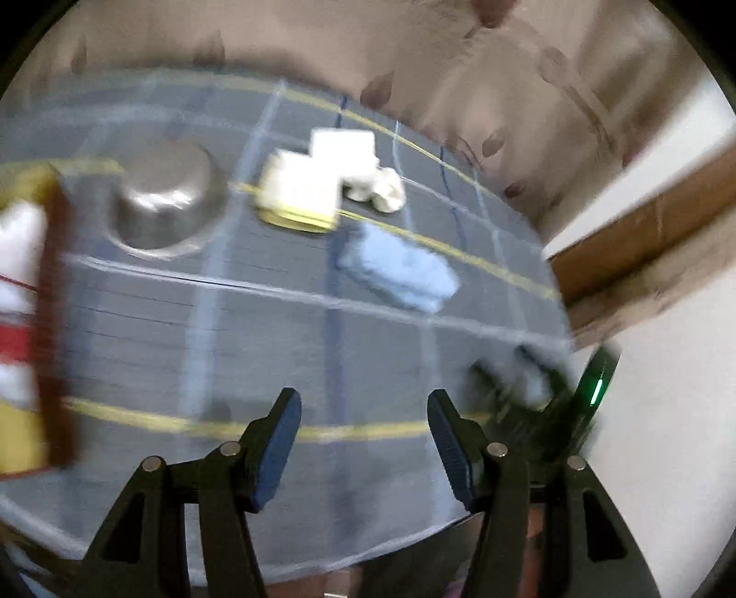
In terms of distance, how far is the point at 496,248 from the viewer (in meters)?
0.483

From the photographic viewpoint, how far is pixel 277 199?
0.239 meters

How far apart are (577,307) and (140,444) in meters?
1.737

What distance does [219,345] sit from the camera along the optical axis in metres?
0.204

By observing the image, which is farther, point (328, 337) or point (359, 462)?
point (328, 337)

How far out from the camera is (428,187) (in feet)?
1.449

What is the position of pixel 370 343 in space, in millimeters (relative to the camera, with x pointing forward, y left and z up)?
(271, -7, -25)

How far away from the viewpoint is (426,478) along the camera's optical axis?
24.2cm

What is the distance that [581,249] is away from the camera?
83.1 cm

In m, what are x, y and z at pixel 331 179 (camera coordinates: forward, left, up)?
(0.283, 0.035, 0.152)

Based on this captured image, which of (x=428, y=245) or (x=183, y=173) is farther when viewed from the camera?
(x=428, y=245)

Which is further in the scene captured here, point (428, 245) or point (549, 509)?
point (428, 245)

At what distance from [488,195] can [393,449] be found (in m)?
0.592

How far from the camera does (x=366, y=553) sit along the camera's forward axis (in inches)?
7.25

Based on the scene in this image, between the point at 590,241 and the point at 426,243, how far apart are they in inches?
35.39

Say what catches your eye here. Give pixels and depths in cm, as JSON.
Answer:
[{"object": "white cloths", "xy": [322, 177], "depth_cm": 28.0}, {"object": "green light", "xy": [596, 393], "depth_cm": 18.1}, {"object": "blue towel", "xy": [399, 271], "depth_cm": 28.7}, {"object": "steel bowl", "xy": [167, 198], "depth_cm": 18.2}]

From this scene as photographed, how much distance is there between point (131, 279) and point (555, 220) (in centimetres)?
80.0

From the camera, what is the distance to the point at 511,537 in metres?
0.042
